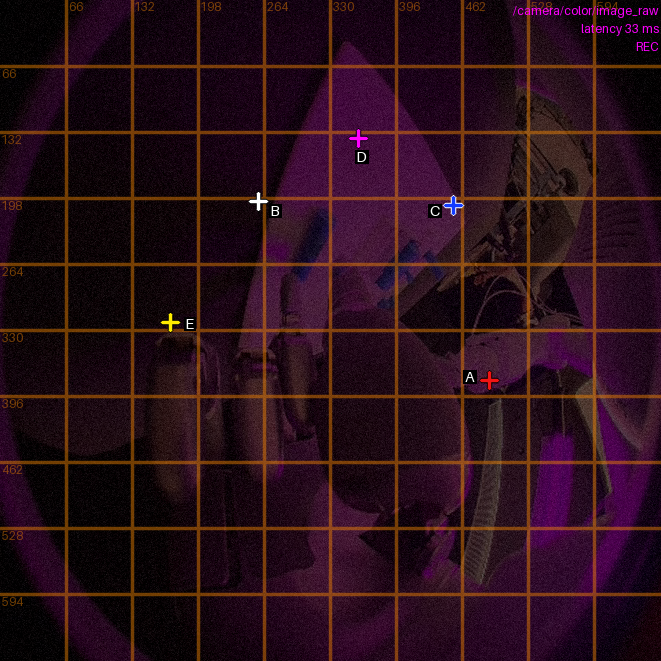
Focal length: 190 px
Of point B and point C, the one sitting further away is point C.
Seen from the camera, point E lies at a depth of 11.6 cm.
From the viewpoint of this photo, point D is 8.6 cm away.
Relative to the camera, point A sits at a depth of 29.3 cm.
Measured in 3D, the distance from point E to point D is 17.0 cm.
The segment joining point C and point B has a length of 27.6 cm.
